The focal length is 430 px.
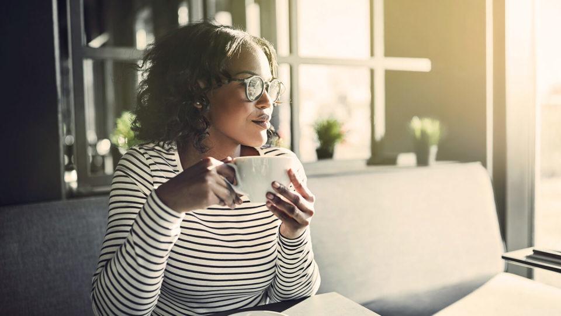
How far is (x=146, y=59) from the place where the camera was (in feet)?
3.88

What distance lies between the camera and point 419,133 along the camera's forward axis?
7.56 feet

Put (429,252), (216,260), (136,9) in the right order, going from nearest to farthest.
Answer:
(216,260)
(429,252)
(136,9)

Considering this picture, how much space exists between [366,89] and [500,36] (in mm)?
777

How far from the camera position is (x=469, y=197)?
2.07m

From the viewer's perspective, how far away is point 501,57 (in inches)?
93.0

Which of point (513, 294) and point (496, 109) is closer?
point (513, 294)

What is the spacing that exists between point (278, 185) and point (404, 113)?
206 centimetres

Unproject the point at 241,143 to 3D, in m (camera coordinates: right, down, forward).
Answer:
(-0.10, -0.04, 1.03)

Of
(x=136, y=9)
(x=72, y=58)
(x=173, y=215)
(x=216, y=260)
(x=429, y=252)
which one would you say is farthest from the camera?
(x=136, y=9)

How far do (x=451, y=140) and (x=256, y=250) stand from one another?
74.1 inches

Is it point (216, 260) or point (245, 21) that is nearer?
point (216, 260)

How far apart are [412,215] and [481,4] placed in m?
1.31

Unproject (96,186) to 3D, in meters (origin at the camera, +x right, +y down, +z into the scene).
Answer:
(-0.72, 0.11, 1.67)

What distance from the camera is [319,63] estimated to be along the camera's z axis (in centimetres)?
217

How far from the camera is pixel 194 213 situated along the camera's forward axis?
101 centimetres

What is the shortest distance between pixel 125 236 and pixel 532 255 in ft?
3.76

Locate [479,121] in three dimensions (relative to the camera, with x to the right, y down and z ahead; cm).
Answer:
(113, -21, 243)

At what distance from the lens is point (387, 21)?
2.64m

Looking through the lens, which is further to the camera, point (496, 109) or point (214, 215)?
point (496, 109)

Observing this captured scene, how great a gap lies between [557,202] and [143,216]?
2643 mm

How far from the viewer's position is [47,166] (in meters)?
1.45

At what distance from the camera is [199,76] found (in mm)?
1037
